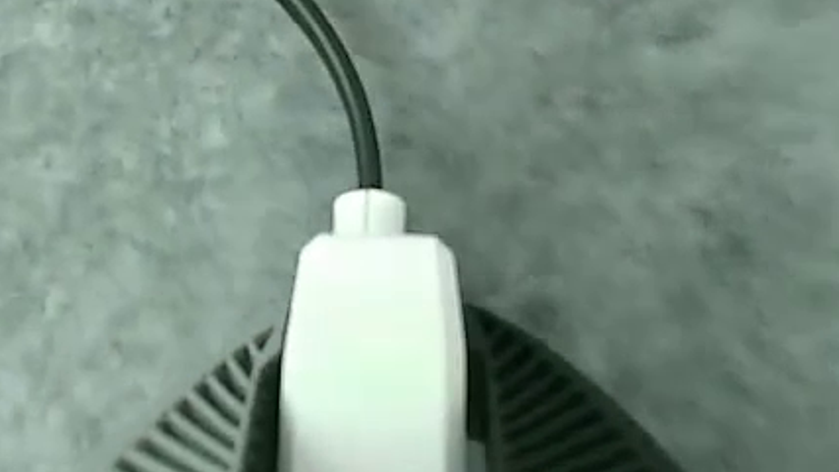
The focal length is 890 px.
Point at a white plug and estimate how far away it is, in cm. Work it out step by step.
Location: (368, 398)
Endpoints: (282, 419), (465, 428)
Size in the image = sqrt((465 - 282)^2 + (428 - 419)^2) = 183 px
Actual size ≈ 2.1 cm
Distance = focal length * actual size / size in the image = 890 * 2.1 / 183 = 10.2 cm
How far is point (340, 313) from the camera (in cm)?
10.4
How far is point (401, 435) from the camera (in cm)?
9.9
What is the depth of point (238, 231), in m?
0.14
